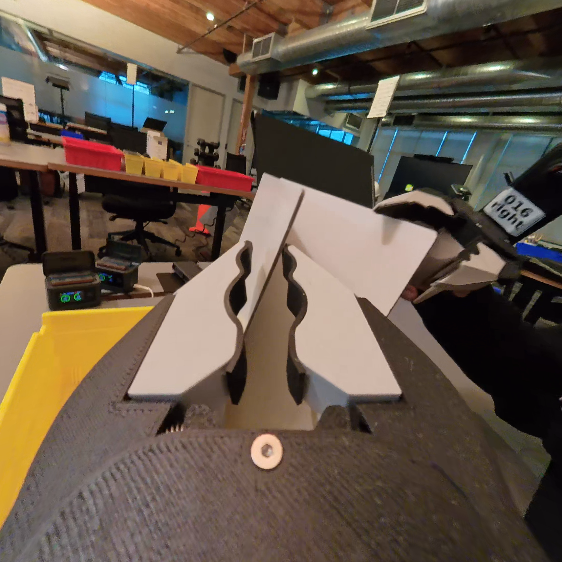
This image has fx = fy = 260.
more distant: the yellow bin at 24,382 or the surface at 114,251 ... the surface at 114,251
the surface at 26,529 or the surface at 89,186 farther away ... the surface at 89,186
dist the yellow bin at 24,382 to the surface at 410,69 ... 676.1 cm
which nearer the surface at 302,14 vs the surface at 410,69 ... the surface at 302,14
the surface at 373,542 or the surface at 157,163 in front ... the surface at 373,542
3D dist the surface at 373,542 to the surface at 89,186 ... 190.8 cm
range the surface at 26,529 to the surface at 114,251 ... 60.9 cm
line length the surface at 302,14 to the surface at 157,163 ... 428.7 cm
